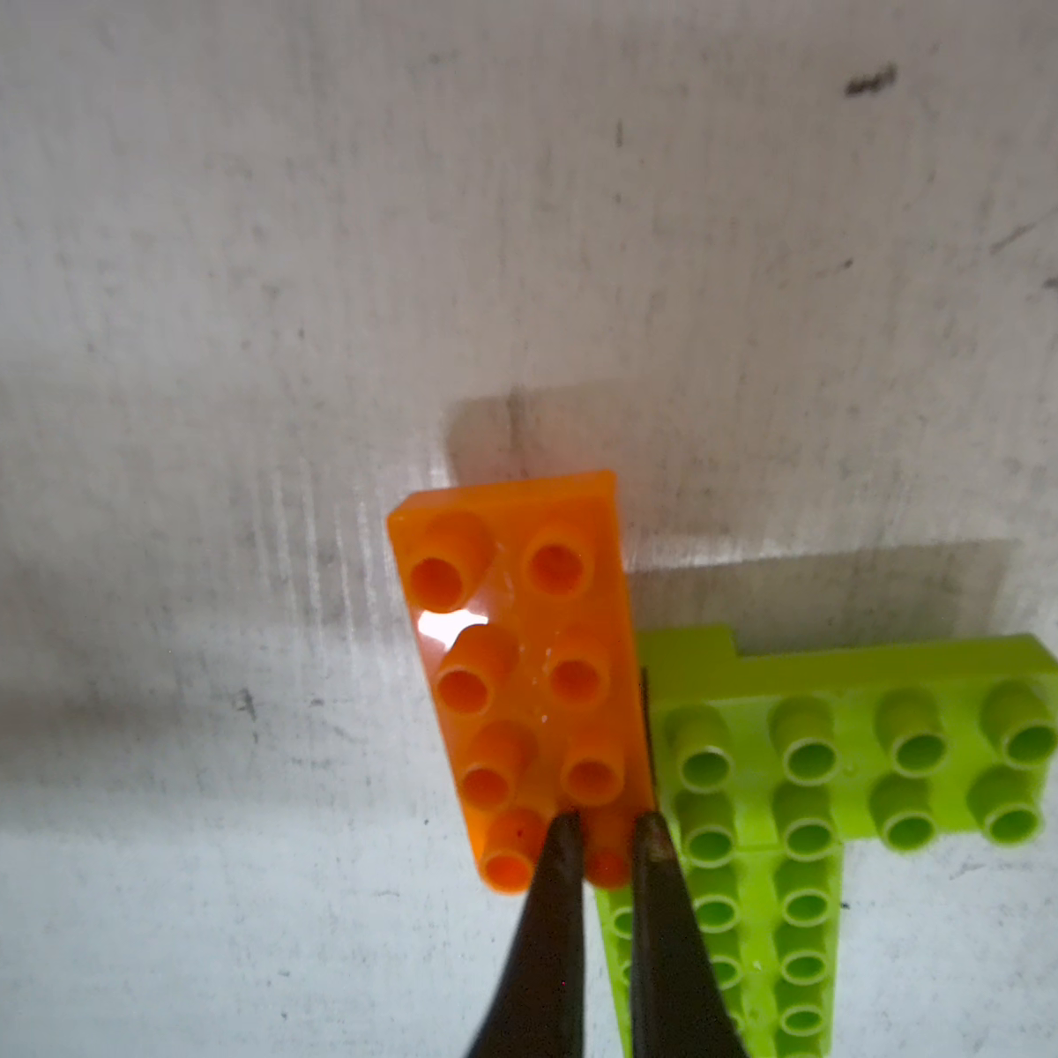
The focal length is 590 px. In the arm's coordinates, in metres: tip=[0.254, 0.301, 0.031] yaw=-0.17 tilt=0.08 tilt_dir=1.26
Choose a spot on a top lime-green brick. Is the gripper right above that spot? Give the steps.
Top lime-green brick: pixel (897, 743)
Where the gripper would land: (602, 851)
Offset right in the picture ≈ 0.045 m
Offset up in the picture ≈ 0.019 m
Picture right, in the arm's axes = (cos(yaw), sin(yaw)) = (cos(-0.17), sin(-0.17)) = (0.986, -0.169)
Picture up, in the arm's axes = (-sin(yaw), cos(yaw)) = (0.169, 0.986)
Move = offset right × picture right + offset up × picture up = 0.045 × (0.986, -0.169) + 0.019 × (0.169, 0.986) = (0.048, 0.011) m
New position = tip + move = (0.254, 0.301) + (0.048, 0.011) = (0.302, 0.312) m
Distance to move = √(0.048² + 0.011²) = 0.049 m
Lined up (within 0.02 m)? 0.049 ≥ 0.02, so no
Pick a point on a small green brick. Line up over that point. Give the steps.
Small green brick: pixel (768, 901)
Where the gripper would land: (602, 851)
Offset right in the picture ≈ 0.031 m
Offset up in the picture ≈ -0.019 m
Picture right, in the arm's axes = (cos(yaw), sin(yaw)) = (cos(-0.17), sin(-0.17)) = (0.986, -0.169)
Picture up, in the arm's axes = (-sin(yaw), cos(yaw)) = (0.169, 0.986)
Move = offset right × picture right + offset up × picture up = 0.031 × (0.986, -0.169) + (-0.019) × (0.169, 0.986) = (0.027, -0.024) m
New position = tip + move = (0.254, 0.301) + (0.027, -0.024) = (0.281, 0.277) m
Distance to move = √(0.027² + (-0.024)²) = 0.036 m
Lined up to begin with (within 0.02 m)? 0.036 ≥ 0.02, so no
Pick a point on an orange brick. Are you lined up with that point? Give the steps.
Orange brick: pixel (510, 567)
Where the gripper would land: (602, 851)
Offset right in the picture ≈ -0.013 m
Offset up in the picture ≈ 0.046 m
Picture right, in the arm's axes = (cos(yaw), sin(yaw)) = (cos(-0.17), sin(-0.17)) = (0.986, -0.169)
Picture up, in the arm's axes = (-sin(yaw), cos(yaw)) = (0.169, 0.986)
Move = offset right × picture right + offset up × picture up = -0.013 × (0.986, -0.169) + 0.046 × (0.169, 0.986) = (-0.005, 0.048) m
New position = tip + move = (0.254, 0.301) + (-0.005, 0.048) = (0.249, 0.349) m
Distance to move = √((-0.005)² + 0.048²) = 0.048 m
Lined up (within 0.02 m)? 0.048 ≥ 0.02, so no
